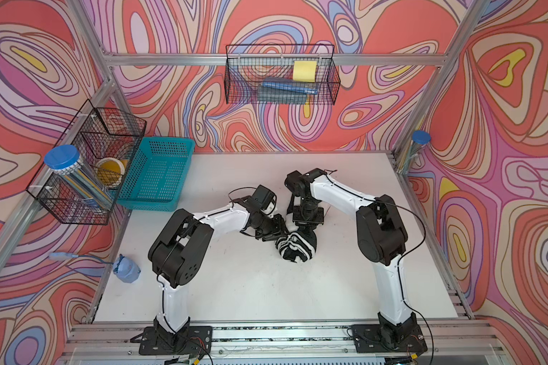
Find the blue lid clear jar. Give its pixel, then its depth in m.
(64, 160), 0.574 m
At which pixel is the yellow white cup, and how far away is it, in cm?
(110, 173), 71.6 cm
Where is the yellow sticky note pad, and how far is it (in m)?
(303, 71), 0.909 m
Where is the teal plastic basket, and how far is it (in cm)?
(154, 179), 112.9 cm
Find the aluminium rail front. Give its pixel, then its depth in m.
(291, 341), 0.759 m
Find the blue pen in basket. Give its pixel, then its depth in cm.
(281, 86), 89.4 cm
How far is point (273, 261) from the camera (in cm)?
90.4
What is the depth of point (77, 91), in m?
0.80
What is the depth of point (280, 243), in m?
0.89
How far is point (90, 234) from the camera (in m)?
0.87
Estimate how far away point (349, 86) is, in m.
1.01
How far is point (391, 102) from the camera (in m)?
1.06
